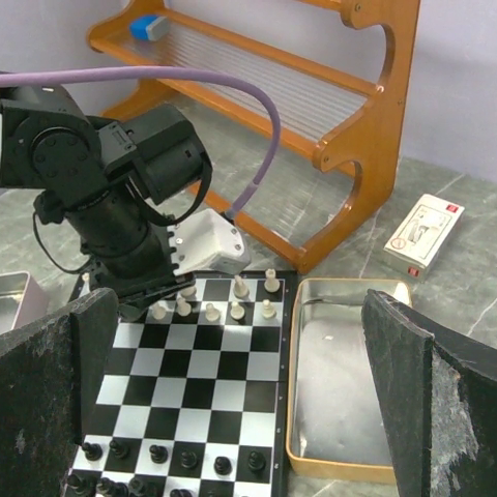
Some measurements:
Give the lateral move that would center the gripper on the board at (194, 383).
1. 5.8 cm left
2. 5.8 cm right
1
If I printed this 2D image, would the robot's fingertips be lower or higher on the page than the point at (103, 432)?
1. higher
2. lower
1
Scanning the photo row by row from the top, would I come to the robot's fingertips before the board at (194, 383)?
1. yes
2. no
1
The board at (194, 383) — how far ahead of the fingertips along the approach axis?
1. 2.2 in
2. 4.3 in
2
